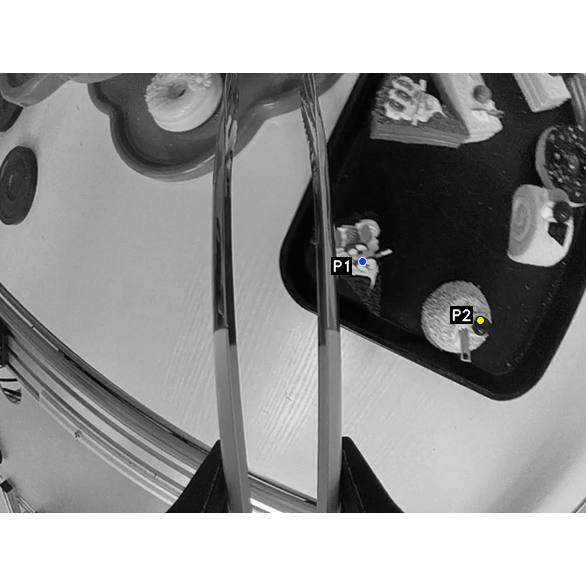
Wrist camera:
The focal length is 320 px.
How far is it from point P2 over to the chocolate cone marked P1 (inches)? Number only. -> 3.7
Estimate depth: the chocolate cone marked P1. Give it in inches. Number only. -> 7.8
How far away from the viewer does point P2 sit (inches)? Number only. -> 7.5
